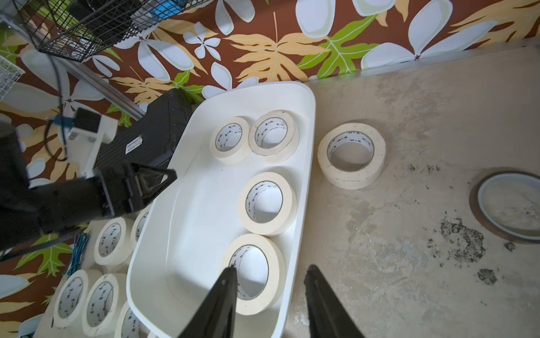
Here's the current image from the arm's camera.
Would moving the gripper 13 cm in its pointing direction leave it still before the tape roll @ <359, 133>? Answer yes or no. Yes
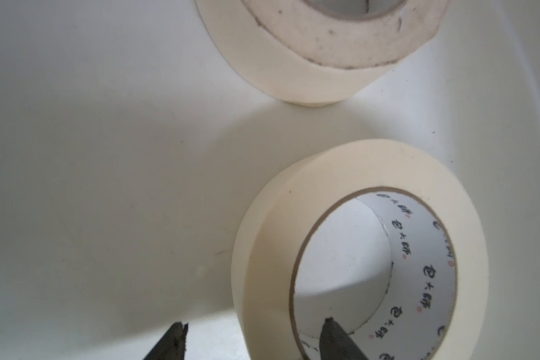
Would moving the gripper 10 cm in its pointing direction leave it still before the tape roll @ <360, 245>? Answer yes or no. No
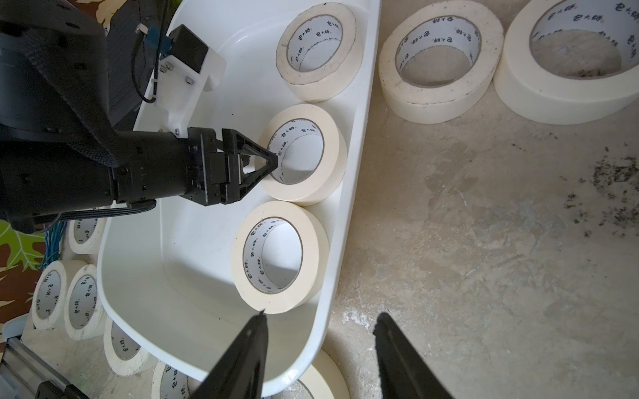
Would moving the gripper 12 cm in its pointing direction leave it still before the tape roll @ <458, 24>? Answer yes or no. Yes
